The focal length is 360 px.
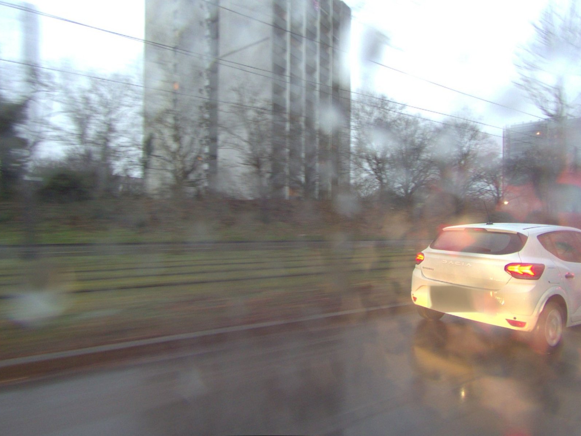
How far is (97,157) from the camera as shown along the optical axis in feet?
75.0

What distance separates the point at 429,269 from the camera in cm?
438

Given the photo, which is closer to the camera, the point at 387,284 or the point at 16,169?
the point at 387,284

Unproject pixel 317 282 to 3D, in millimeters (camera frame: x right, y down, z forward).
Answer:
(578, 1331, 7688)

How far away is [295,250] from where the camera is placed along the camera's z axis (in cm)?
1657

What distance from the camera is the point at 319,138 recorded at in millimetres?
6790

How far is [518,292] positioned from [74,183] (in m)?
26.9

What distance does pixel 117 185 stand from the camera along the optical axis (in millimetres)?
28275

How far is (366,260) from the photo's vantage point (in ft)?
40.3

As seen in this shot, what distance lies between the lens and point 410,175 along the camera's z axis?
36163mm

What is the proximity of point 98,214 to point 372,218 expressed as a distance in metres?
24.8

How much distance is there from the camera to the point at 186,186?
29.7 meters

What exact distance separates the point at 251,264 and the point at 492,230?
7282mm

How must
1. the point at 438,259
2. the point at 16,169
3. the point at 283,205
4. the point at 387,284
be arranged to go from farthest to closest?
the point at 283,205
the point at 16,169
the point at 387,284
the point at 438,259

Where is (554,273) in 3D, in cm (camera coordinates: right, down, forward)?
(317, 64, 449)

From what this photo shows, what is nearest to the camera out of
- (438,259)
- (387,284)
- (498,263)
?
(498,263)

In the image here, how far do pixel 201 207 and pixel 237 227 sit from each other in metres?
3.55

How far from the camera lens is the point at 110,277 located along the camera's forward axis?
25.7 feet

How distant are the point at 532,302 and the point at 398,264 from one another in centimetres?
147

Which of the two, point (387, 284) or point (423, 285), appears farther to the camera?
point (387, 284)

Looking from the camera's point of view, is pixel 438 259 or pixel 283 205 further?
pixel 283 205

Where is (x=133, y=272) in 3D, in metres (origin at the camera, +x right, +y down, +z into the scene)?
(-3.91, 1.30, 8.69)

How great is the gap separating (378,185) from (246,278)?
30.3 meters
